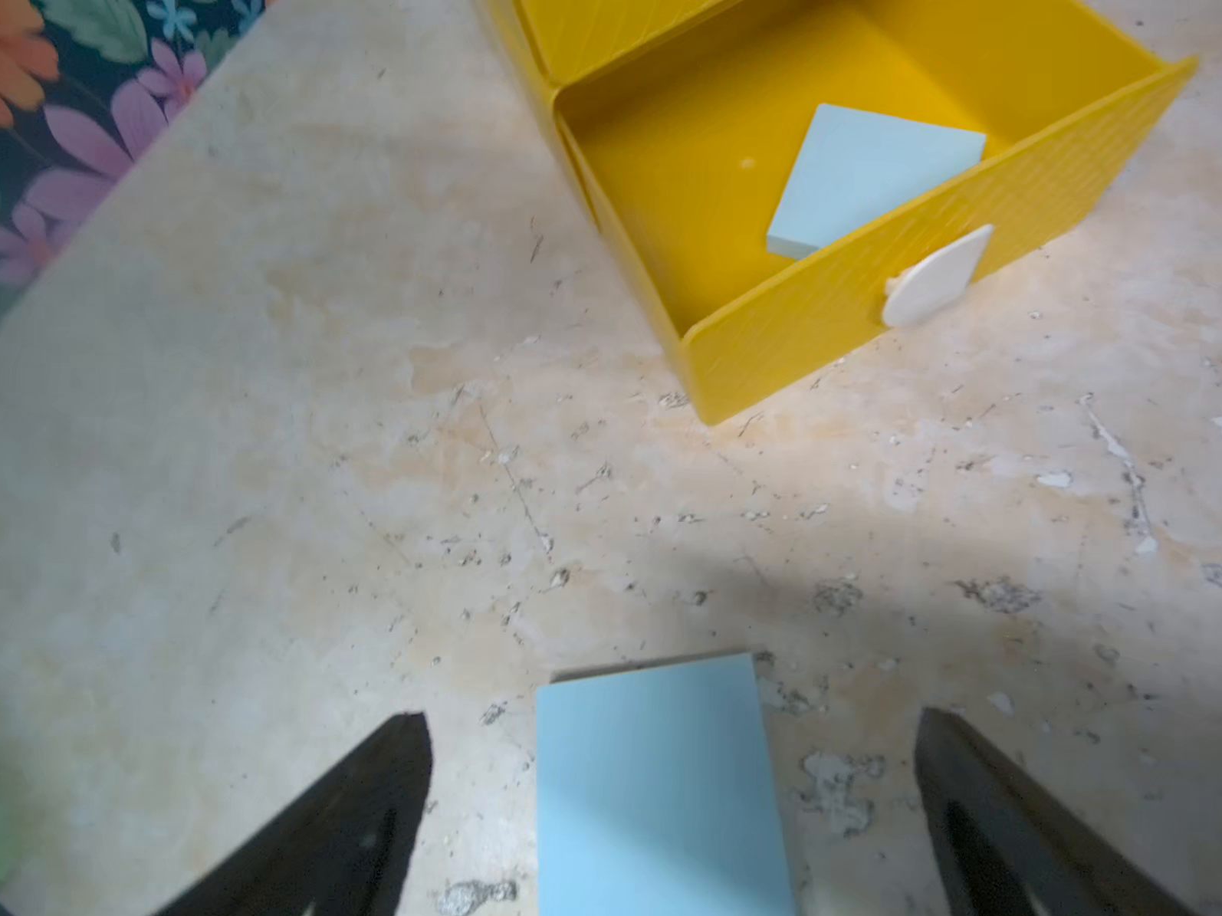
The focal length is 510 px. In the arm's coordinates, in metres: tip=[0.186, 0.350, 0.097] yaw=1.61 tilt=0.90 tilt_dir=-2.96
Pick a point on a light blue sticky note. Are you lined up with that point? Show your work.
Light blue sticky note: pixel (658, 802)
Going straight down, the gripper lands at: (705, 723)
Gap right in the picture ≈ -0.016 m
Gap up in the picture ≈ -0.021 m
Picture right, in the arm's axes = (cos(yaw), sin(yaw)) = (cos(1.61), sin(1.61)) = (-0.039, 0.999)
Picture up, in the arm's axes = (-sin(yaw), cos(yaw)) = (-0.999, -0.039)
Move = gap right × picture right + gap up × picture up = -0.016 × (-0.039, 0.999) + (-0.021) × (-0.999, -0.039) = (0.022, -0.015) m
Goal = tip + move = (0.186, 0.350) + (0.022, -0.015) = (0.208, 0.335) m
Distance to move = √(0.022² + (-0.015)²) = 0.027 m
Lined up (within 0.02 m)? 0.027 ≥ 0.02, so no
